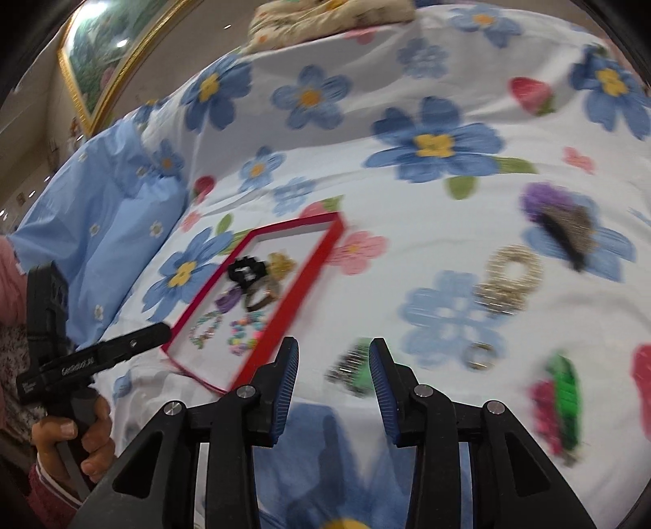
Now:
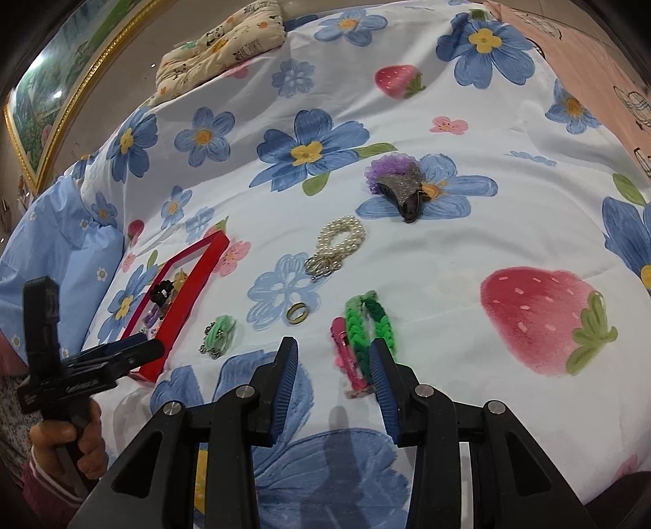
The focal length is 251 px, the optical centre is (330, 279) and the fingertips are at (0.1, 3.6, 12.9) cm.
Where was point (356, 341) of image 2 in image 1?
[567, 409]
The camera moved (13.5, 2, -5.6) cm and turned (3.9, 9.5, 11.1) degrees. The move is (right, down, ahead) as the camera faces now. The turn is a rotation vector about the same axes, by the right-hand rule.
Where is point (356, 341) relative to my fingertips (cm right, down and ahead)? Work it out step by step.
Same point in image 1: (567, 409)
Lens distortion: too large to triangulate
Estimated depth: about 16.5 cm
Right of the camera: about 1.8 cm
Down from the camera: about 4.2 cm
Offset = (right, down, depth) - fingertips = (1.8, 4.2, 16.5) - (0.1, 3.6, 12.9) = (1.7, 0.6, 3.6) cm
Between the fingers? no
